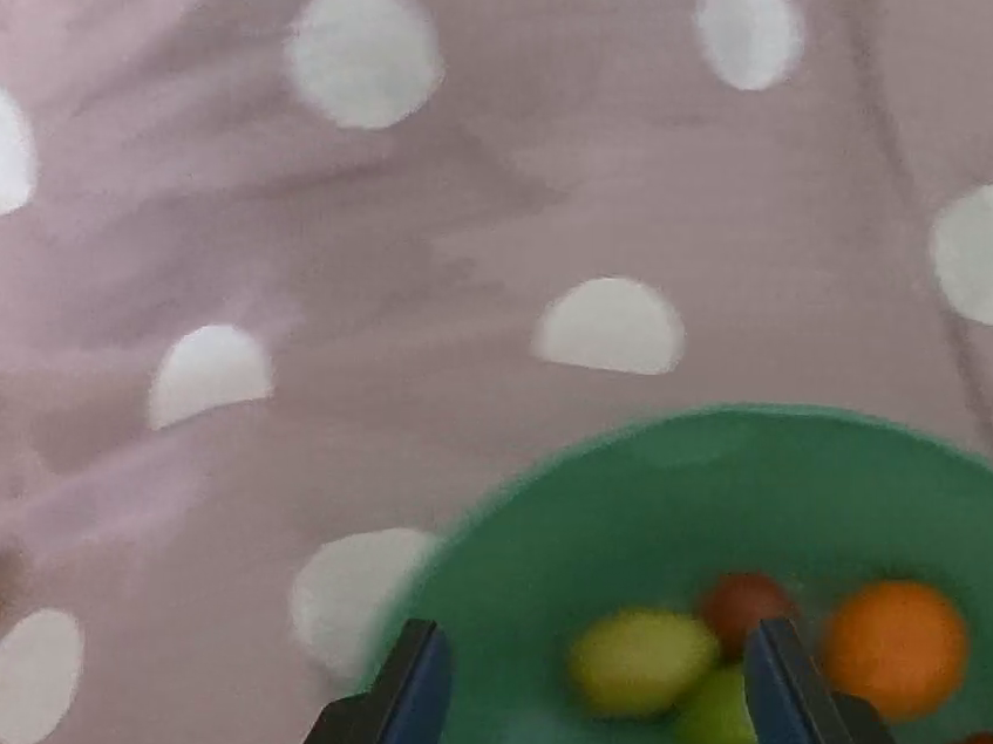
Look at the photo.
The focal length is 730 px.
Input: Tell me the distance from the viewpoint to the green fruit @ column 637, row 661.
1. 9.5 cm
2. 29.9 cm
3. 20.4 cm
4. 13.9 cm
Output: 3.
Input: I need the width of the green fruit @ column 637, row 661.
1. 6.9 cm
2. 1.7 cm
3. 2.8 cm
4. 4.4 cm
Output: 4.
